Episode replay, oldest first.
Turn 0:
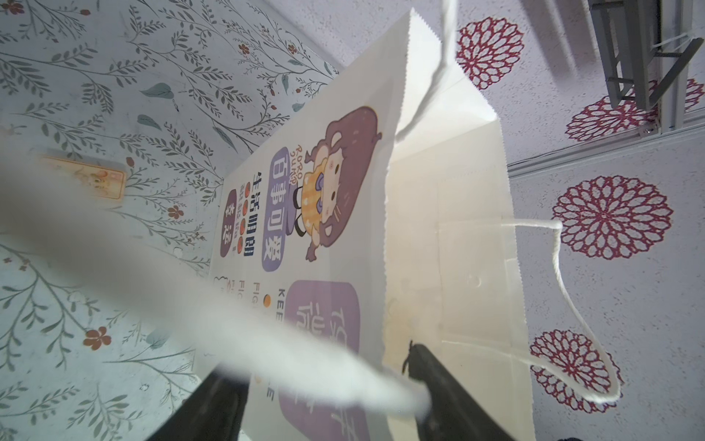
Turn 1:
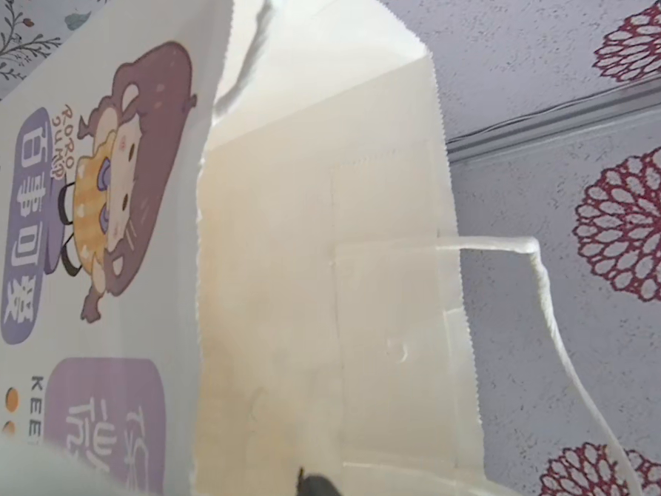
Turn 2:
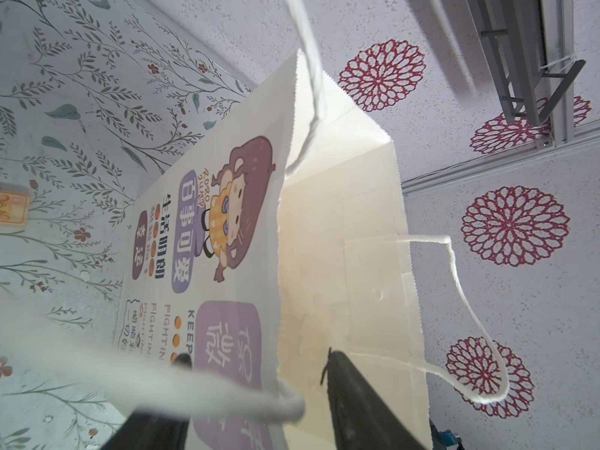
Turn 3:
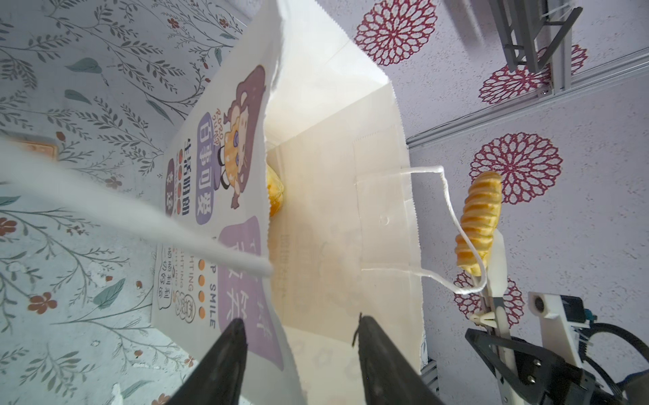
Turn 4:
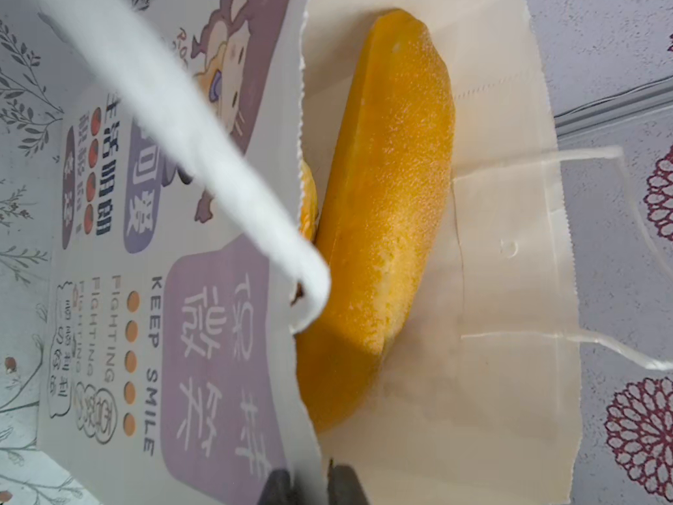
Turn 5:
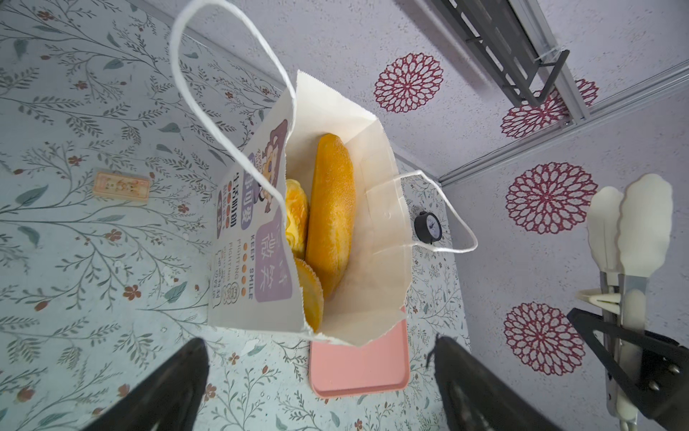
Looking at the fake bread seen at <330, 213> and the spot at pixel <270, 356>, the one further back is the spot at pixel <270, 356>.
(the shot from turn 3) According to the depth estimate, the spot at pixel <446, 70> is 24 in from the camera.
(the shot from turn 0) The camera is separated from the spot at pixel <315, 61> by 18 in.
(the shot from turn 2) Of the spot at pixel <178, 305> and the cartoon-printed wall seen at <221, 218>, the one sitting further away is the spot at pixel <178, 305>.
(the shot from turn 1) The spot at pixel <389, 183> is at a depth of 8 in.
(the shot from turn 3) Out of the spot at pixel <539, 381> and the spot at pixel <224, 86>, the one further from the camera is the spot at pixel <539, 381>.
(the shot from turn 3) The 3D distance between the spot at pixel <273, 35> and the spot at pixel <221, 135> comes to 3 in.
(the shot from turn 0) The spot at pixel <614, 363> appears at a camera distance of 23 in.
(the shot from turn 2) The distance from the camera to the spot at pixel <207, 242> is 6 in.
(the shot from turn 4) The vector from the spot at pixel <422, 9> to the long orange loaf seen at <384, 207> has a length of 3 in.
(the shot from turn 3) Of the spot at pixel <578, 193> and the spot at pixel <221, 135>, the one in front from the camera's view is the spot at pixel <221, 135>.
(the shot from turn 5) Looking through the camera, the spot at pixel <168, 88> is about 17 in away.
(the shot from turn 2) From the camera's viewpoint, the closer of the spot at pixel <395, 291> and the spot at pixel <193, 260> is the spot at pixel <193, 260>.
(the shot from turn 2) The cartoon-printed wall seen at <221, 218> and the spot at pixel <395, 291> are 5 in apart.
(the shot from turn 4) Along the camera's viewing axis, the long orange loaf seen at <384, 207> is 7 in out.
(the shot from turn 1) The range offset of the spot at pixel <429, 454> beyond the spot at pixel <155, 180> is 3 in.
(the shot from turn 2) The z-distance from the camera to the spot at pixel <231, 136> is 6 in.
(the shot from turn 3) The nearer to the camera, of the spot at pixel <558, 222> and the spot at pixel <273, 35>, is the spot at pixel <273, 35>.
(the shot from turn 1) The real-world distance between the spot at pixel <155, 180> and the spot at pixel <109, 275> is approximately 1 in.
